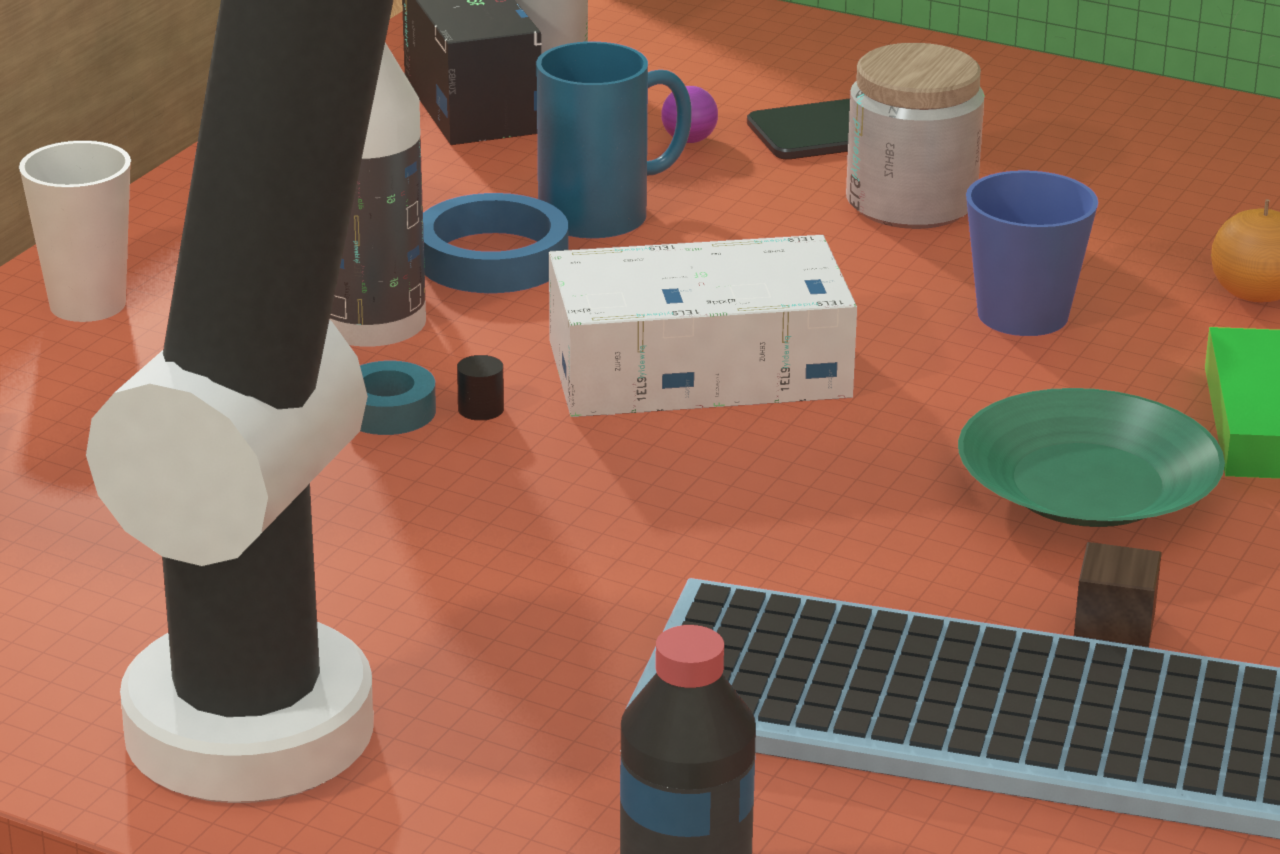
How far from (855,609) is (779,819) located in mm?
166

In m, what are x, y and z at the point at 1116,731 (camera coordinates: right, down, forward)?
(0.235, 0.150, 1.513)

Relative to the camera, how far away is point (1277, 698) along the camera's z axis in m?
1.541

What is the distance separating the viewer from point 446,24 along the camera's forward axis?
7.011ft

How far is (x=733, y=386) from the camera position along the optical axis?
1819mm

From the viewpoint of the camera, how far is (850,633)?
1.584m

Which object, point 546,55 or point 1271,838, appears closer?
point 1271,838

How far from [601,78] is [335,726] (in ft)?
2.239

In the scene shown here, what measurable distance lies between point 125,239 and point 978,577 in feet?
1.940

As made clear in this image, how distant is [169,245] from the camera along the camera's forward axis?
200.7 cm

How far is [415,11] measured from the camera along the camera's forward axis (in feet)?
7.163

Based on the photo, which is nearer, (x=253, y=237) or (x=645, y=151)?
(x=253, y=237)

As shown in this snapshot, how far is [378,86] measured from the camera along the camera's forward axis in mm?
1817

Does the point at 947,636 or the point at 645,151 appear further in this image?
the point at 645,151

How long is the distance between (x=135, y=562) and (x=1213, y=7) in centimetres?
96.0

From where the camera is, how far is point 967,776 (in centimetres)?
149.1

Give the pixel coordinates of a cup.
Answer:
(1028,248)

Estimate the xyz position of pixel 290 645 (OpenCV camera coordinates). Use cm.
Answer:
(-16.8, 10.5, 147.6)
